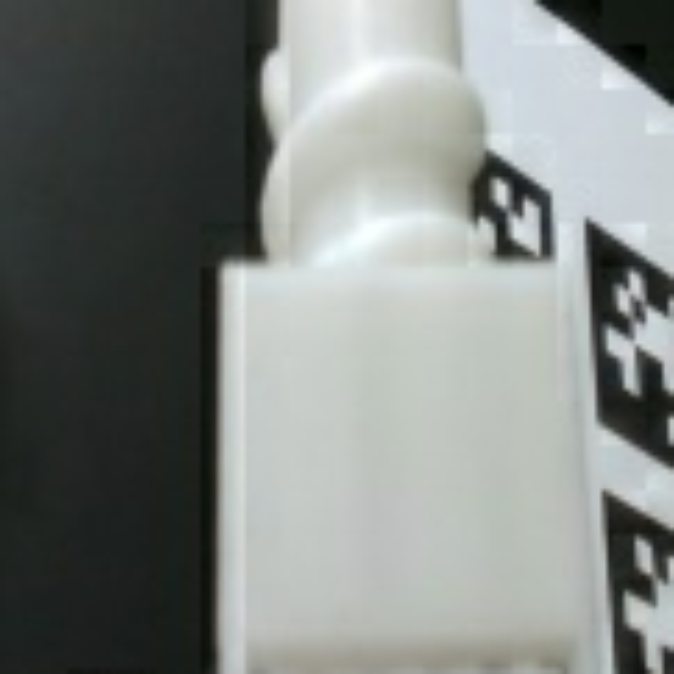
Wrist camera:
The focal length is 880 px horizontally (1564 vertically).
nearer item, the spot at pixel (153,403) vs the spot at pixel (626,125): The spot at pixel (153,403).
camera depth of the spot at pixel (515,169): 297 mm.
the spot at pixel (142,437) camera depth: 209 mm.
range offset the spot at pixel (643,270) behind the spot at pixel (47,292): 106 mm.
3D dist the spot at pixel (153,403) to the spot at pixel (643,270): 185 mm.
camera depth of the spot at pixel (565,181): 308 mm.
